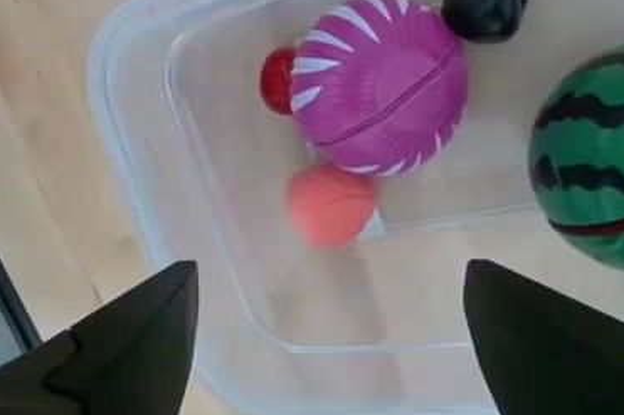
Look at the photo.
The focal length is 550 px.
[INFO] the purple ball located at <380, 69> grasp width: 2 inches
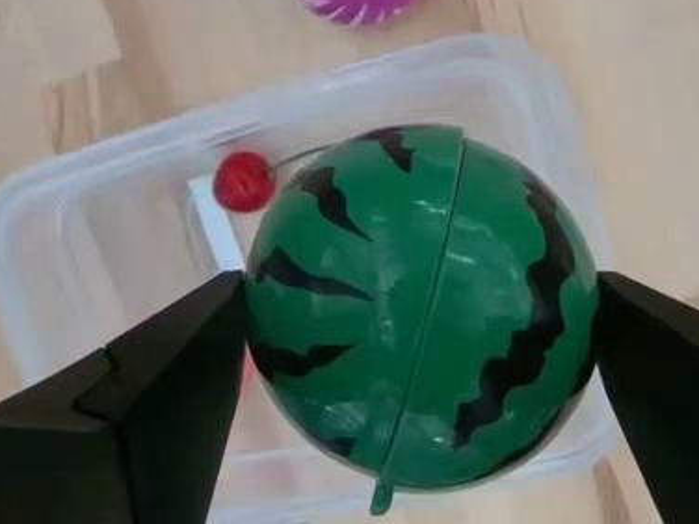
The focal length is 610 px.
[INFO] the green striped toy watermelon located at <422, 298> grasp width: 2 inches
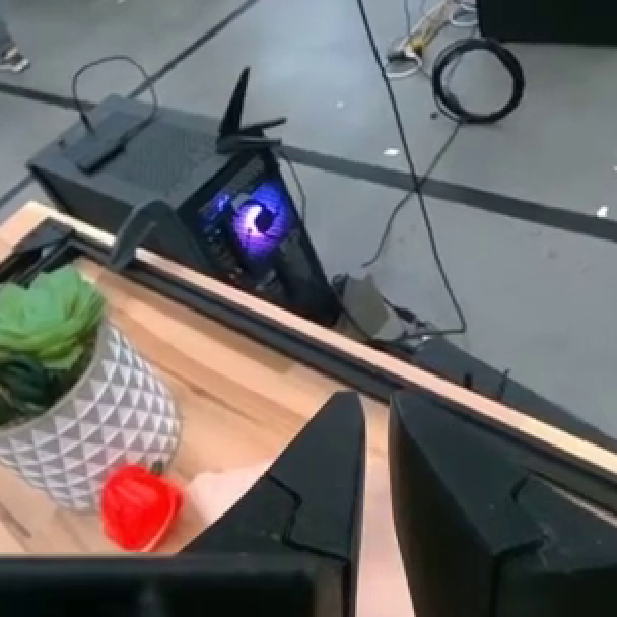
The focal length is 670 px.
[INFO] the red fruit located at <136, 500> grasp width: 2 inches
